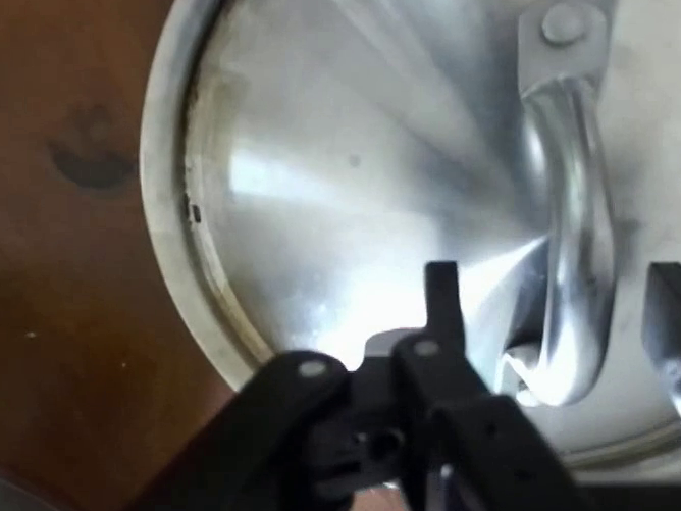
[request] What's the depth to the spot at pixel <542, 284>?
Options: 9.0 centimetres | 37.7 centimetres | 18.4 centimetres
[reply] 18.4 centimetres
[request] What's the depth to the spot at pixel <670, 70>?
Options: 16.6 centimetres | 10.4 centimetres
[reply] 16.6 centimetres
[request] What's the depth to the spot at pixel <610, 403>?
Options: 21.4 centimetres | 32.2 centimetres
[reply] 21.4 centimetres
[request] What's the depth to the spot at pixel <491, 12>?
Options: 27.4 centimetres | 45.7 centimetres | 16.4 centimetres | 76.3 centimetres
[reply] 16.4 centimetres
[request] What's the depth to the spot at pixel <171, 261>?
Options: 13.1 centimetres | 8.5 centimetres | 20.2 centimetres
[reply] 20.2 centimetres
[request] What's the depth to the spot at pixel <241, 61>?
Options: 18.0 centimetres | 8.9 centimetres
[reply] 18.0 centimetres
